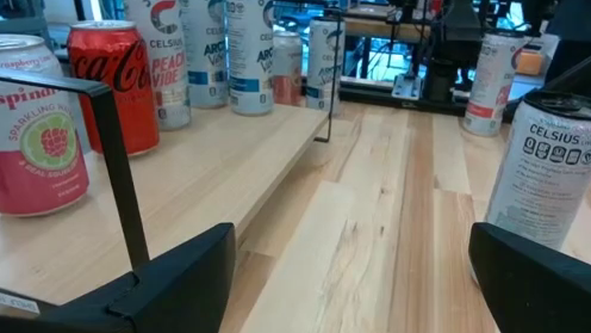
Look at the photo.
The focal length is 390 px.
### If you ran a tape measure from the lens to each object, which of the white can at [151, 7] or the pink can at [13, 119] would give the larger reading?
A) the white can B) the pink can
A

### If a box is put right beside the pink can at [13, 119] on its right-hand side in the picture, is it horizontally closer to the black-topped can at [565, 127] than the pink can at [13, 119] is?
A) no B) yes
B

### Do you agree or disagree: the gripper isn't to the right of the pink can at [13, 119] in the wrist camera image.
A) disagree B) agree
A

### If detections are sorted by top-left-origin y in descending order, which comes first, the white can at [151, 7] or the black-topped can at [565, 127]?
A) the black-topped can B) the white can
A

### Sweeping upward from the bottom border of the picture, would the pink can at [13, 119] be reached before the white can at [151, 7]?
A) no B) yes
B

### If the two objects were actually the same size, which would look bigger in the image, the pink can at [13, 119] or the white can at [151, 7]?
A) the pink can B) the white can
A

